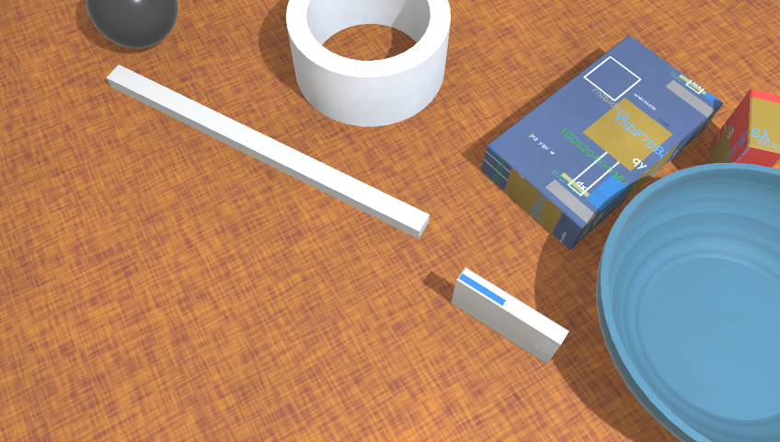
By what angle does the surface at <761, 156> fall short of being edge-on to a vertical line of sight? roughly 0 deg
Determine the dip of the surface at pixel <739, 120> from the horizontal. roughly 90 deg
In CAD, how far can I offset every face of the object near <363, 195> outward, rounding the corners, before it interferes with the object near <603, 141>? roughly 1.9 inches
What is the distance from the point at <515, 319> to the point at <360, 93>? roughly 6.4 inches
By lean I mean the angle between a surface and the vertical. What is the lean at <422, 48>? roughly 90 deg
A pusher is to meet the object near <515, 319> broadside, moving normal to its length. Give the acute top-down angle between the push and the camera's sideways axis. roughly 56 deg
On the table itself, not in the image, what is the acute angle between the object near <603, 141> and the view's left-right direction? roughly 41 deg
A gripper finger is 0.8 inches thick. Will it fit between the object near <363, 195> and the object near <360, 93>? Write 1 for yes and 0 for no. 1
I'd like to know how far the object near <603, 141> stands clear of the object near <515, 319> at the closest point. roughly 2.3 inches
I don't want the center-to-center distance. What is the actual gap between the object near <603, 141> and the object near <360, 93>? roughly 2.3 inches
